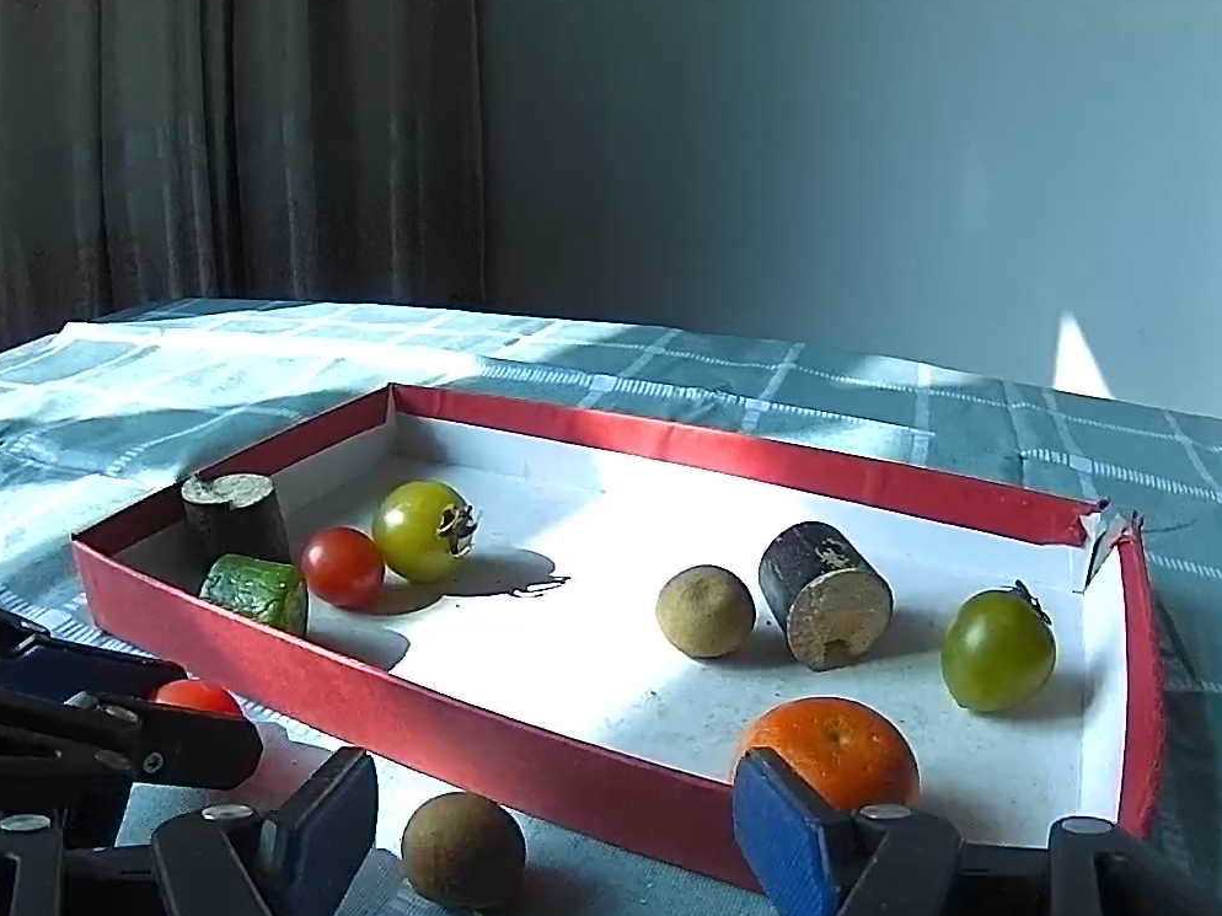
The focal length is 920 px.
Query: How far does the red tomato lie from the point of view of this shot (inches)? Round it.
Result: 12 in from the camera.
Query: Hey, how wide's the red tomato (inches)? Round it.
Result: 1 in wide.
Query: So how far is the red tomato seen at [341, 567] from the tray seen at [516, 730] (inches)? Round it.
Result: Approximately 5 in.
